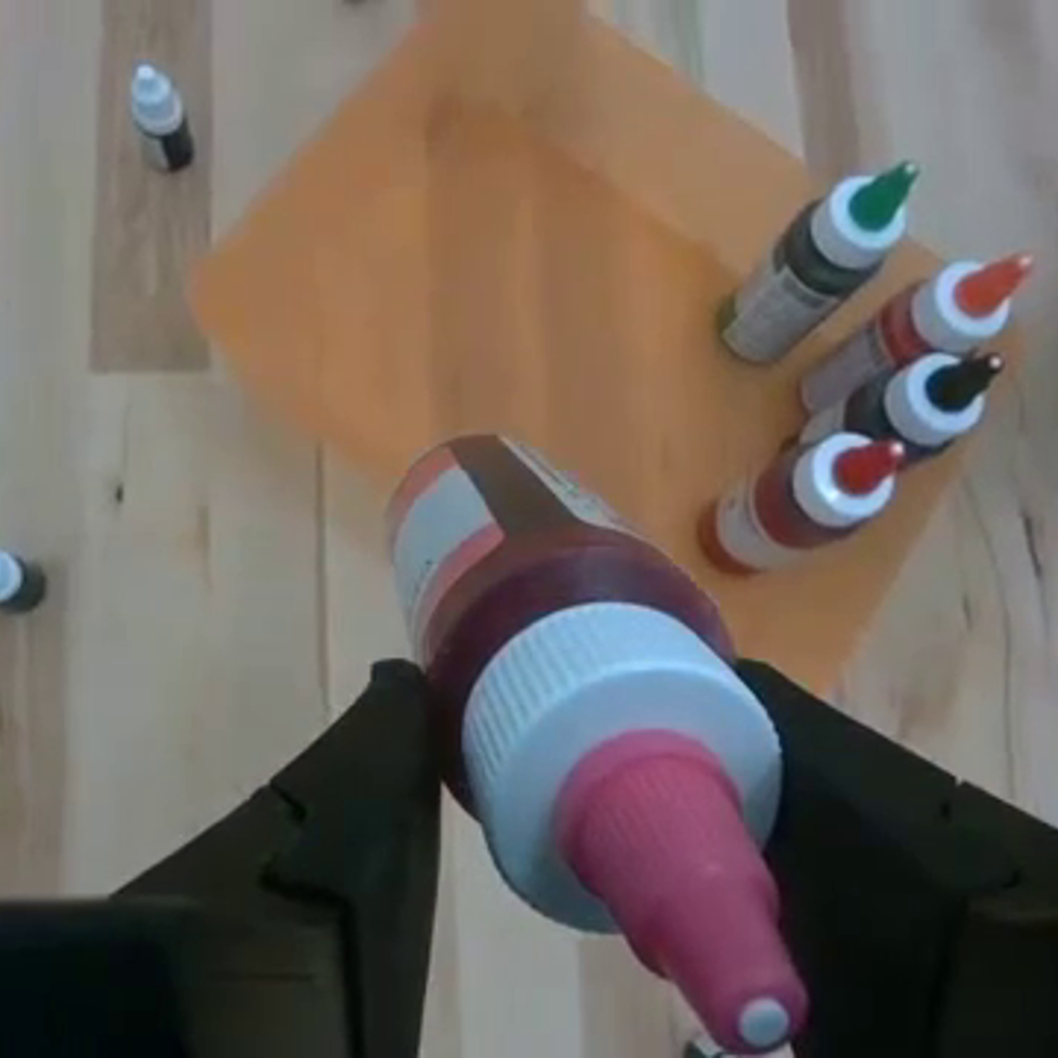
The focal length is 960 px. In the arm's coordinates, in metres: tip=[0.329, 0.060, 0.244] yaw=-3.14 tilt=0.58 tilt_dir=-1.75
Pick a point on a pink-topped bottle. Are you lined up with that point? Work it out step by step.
Pink-topped bottle: at (612, 739)
Where the gripper would land: (579, 696)
Error right in the image ≈ -0.003 m
Error up in the image ≈ -0.005 m
Image right, in the arm's axes = (cos(yaw), sin(yaw)) = (cos(-3.14), sin(-3.14)) = (-1.000, -0.002)
Image up, in the arm's axes = (-sin(yaw), cos(yaw)) = (0.002, -1.000)
Move = error right × image right + error up × image up = -0.003 × (-1.000, -0.002) + (-0.005) × (0.002, -1.000) = (0.003, 0.005) m
Goal = tip + move = (0.329, 0.060) + (0.003, 0.005) = (0.332, 0.065) m
Length of the move = √(0.003² + 0.005²) = 0.006 m
Lined up (within 0.02 m)? 0.006 < 0.02, so yes
